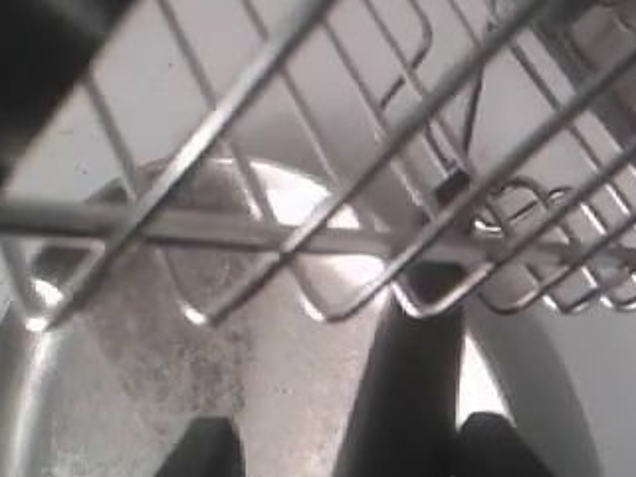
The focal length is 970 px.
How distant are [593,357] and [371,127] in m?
0.11

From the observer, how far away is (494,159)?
299 millimetres

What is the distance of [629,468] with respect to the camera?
0.25m

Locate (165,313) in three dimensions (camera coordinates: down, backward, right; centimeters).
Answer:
(2.9, -37.0, -5.8)

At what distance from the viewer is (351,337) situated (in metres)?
0.31

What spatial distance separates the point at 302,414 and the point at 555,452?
8.8 centimetres

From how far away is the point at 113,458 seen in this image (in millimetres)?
375

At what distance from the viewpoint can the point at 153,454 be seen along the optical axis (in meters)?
0.36

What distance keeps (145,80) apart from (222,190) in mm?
78

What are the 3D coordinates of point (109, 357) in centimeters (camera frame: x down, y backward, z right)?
(4.7, -38.6, -8.2)

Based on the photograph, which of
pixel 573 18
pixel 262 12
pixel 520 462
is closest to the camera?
pixel 520 462

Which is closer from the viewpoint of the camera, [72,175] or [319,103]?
[319,103]

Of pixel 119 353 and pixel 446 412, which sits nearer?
pixel 446 412

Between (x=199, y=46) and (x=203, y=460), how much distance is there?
318 mm

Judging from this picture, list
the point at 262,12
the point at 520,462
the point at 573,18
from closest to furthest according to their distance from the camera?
the point at 520,462 < the point at 573,18 < the point at 262,12

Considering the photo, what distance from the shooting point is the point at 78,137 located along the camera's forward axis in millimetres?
448

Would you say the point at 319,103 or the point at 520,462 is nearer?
the point at 520,462

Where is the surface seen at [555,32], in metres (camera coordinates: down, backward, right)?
(-0.060, -0.287, 0.069)

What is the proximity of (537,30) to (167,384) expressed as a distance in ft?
0.60

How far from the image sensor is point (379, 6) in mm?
343

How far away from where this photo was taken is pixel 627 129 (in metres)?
0.27

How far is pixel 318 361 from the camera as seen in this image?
315 mm
